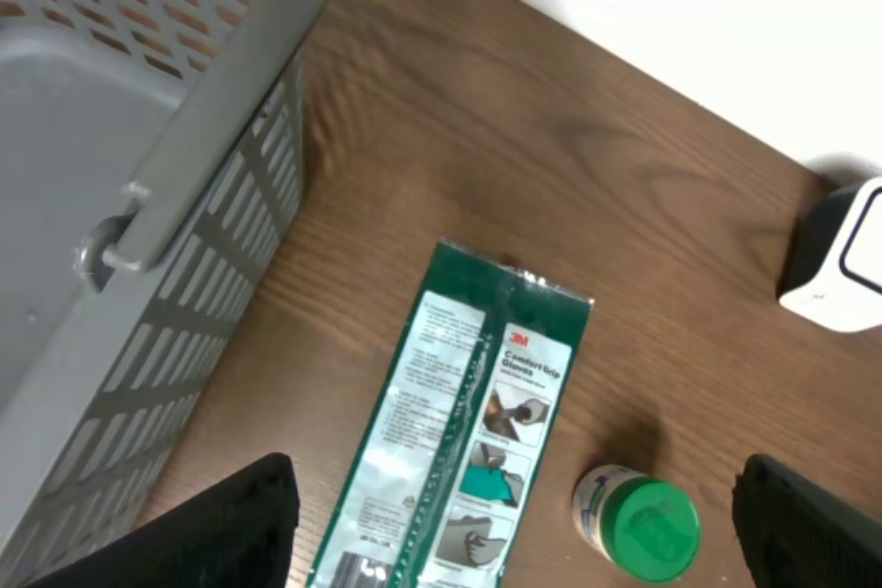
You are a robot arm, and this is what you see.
If you pull the grey basket at column 146, row 87 toward the centre of the photo, on which side of it are you, right or left?
Right

Which side of the green packet at column 422, row 530 do I put my fingers on to slide it closer to the gripper, left or right, in the camera view?
Left

